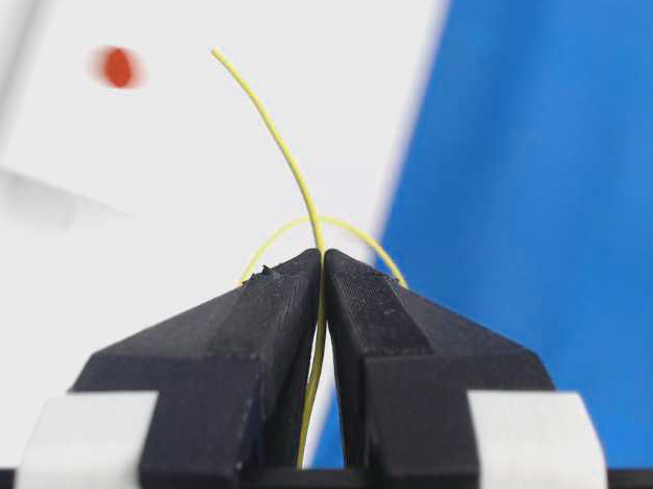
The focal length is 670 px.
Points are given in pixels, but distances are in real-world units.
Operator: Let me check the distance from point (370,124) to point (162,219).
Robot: Around 94 millimetres.
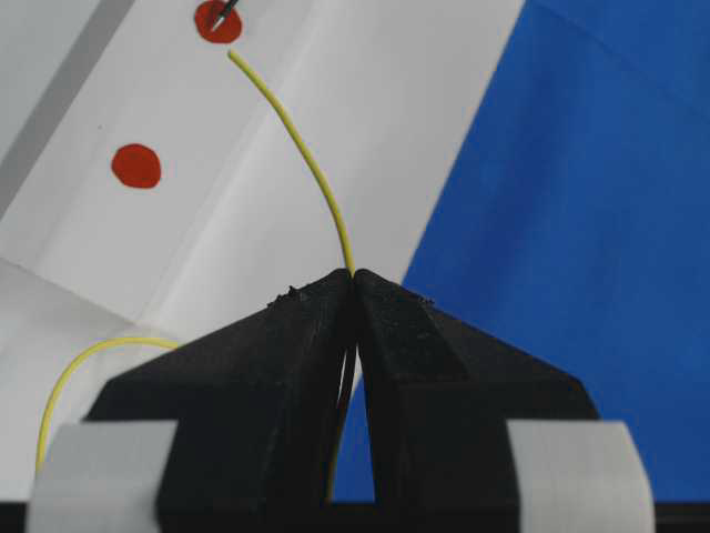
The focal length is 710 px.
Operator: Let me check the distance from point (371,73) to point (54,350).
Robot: Around 164 millimetres.
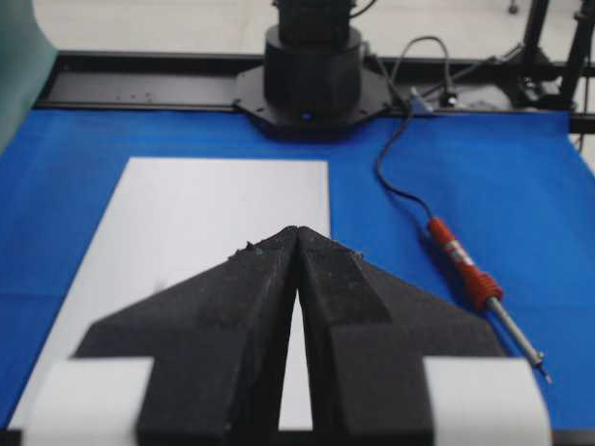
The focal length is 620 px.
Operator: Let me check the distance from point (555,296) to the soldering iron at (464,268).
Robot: Around 72 millimetres.
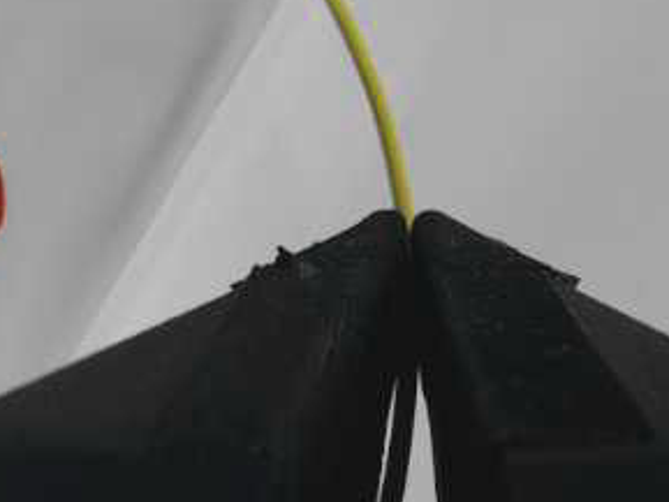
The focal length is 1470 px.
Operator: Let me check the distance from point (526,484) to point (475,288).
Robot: Around 50 millimetres.
